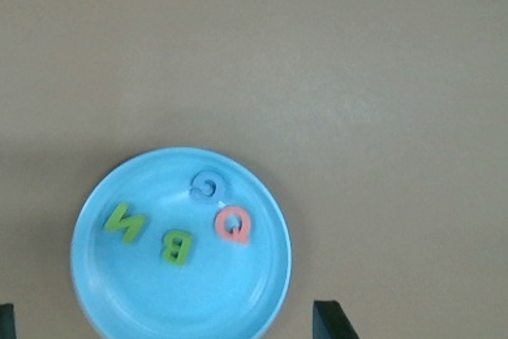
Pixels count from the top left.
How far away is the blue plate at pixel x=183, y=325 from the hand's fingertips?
About 13.0 inches
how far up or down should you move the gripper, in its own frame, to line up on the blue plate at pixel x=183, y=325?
Down by 6.3 inches
